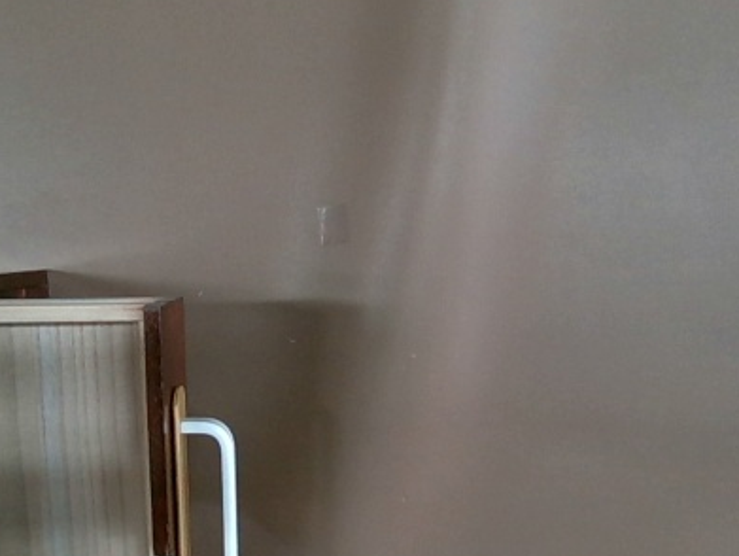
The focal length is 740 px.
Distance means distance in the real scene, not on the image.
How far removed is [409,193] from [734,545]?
0.39m

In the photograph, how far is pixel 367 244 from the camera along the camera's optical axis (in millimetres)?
574

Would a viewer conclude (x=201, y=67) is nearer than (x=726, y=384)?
Yes

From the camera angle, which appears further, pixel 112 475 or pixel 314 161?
pixel 314 161

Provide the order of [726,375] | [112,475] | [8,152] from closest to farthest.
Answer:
[112,475] < [8,152] < [726,375]

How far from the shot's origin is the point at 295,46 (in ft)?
1.84

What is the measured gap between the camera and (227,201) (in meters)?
0.56

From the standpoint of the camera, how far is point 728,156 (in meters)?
0.58

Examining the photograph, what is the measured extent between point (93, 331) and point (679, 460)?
0.46m

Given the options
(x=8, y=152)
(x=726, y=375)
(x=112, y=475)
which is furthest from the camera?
(x=726, y=375)

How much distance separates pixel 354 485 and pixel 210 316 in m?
0.18

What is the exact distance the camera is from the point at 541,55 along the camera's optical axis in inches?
22.55

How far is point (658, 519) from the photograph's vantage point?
0.60m

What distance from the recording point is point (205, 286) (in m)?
0.57

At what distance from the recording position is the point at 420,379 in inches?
22.93

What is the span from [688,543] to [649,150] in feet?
1.04

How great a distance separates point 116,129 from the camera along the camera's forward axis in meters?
0.56

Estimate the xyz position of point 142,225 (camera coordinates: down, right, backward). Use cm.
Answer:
(-4.0, -17.7, -56.2)

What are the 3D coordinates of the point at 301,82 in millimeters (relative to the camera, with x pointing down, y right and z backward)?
(-145, -52, -564)

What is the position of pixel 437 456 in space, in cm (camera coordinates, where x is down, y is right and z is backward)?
(14.4, 5.4, -58.7)

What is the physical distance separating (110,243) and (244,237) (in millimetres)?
105

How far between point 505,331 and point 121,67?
357mm
